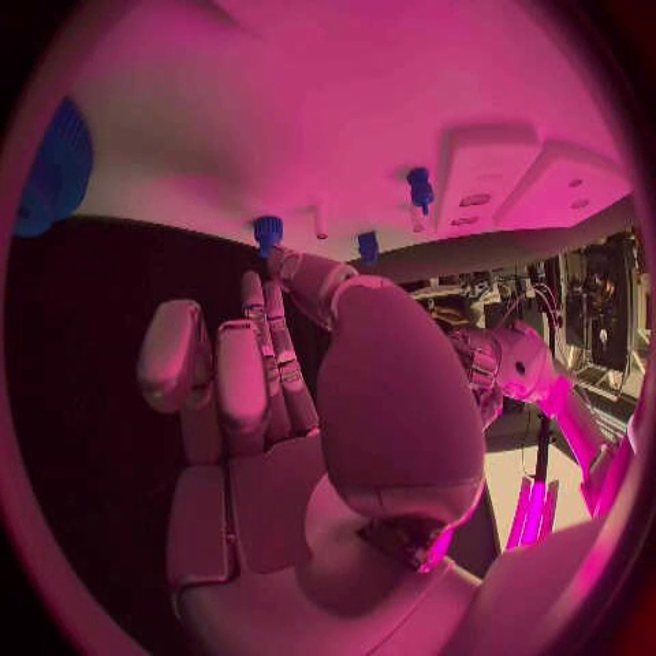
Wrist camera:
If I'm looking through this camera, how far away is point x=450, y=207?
10.6 cm.
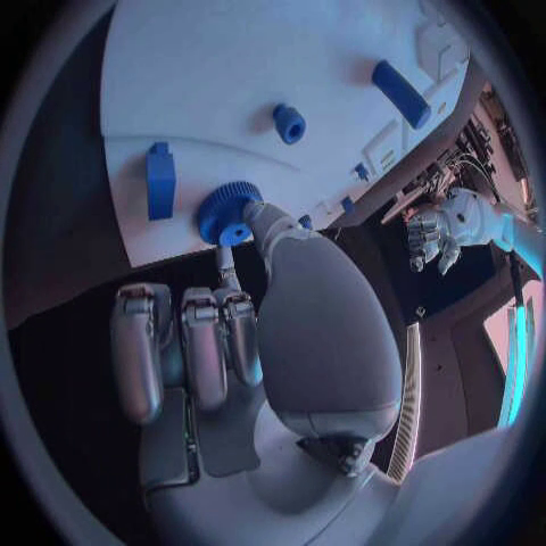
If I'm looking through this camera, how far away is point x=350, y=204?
25.0 cm.
